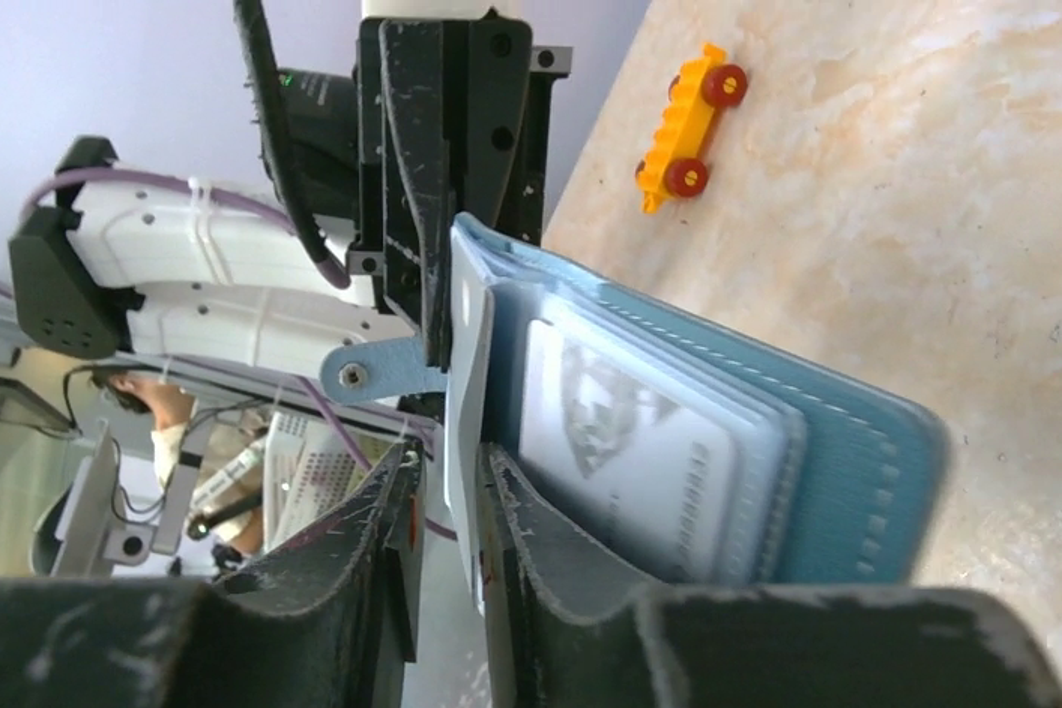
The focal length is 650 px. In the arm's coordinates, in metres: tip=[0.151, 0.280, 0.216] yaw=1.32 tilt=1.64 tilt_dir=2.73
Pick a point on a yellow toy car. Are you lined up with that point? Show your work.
Yellow toy car: at (709, 86)
Where the gripper would land if it went straight down: (464, 460)
Gap right in the image ~ 0.051 m
Gap up in the image ~ 0.356 m
Image right, in the arm's axes = (cos(yaw), sin(yaw)) = (cos(1.32), sin(1.32)) = (0.248, 0.969)
Image up, in the arm's axes = (-sin(yaw), cos(yaw)) = (-0.969, 0.248)
Move = gap right * image right + gap up * image up = 0.051 * (0.248, 0.969) + 0.356 * (-0.969, 0.248) = (-0.332, 0.138) m
Goal = tip + move = (0.151, 0.280) + (-0.332, 0.138) = (-0.181, 0.418) m
Distance to move = sqrt((-0.332)**2 + 0.138**2) = 0.360 m
Lined up (within 0.02 m)? 0.360 >= 0.02, so no
